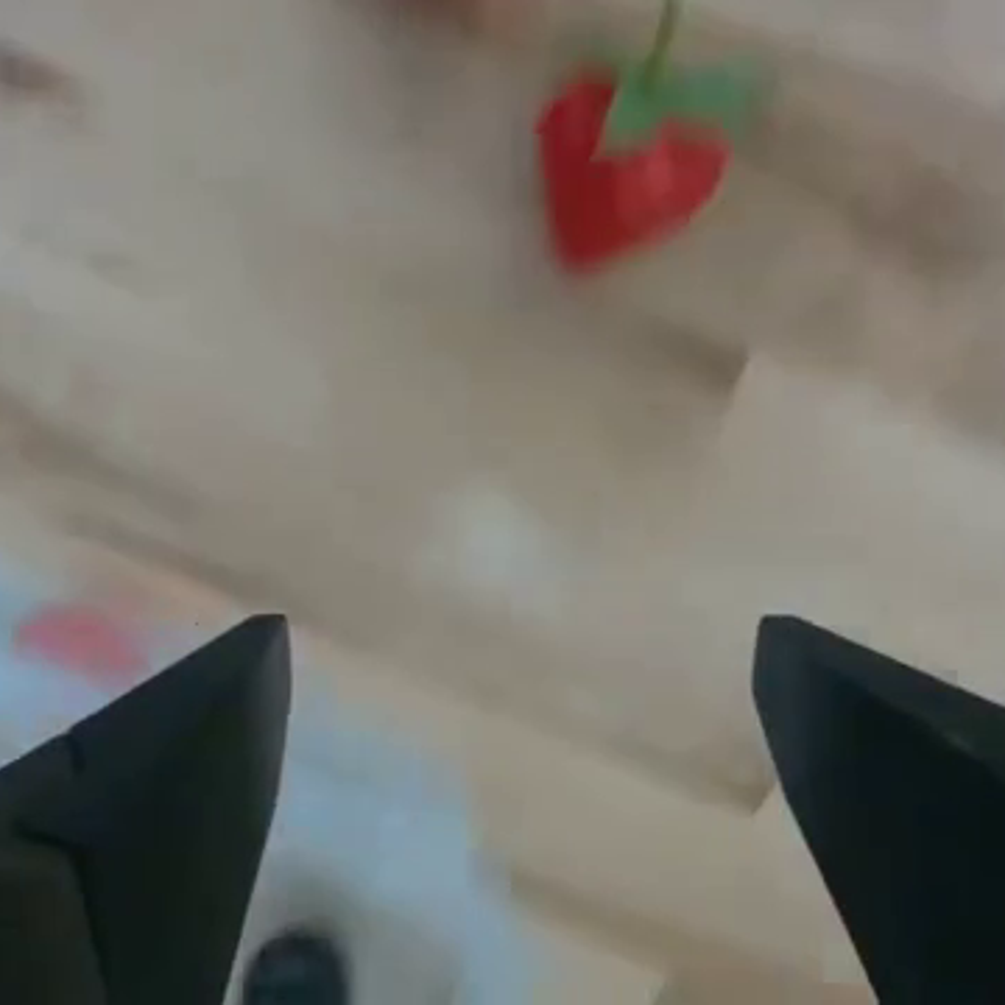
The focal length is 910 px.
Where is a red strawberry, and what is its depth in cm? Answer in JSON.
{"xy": [629, 160], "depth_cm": 14.1}
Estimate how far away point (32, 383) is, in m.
0.191
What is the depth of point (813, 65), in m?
0.163
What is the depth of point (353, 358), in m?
0.182
